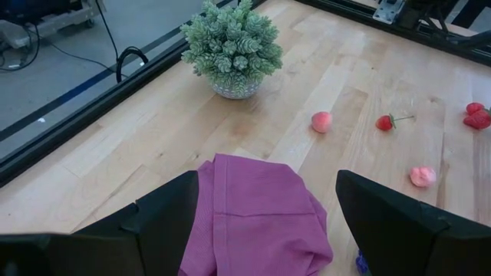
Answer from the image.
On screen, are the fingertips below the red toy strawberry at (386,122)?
Yes
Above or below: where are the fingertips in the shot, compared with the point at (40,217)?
Above
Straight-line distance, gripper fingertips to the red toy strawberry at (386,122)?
Approximately 14.9 inches
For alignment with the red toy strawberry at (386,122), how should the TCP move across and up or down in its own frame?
Right: 8.7 inches, down: 2.2 inches
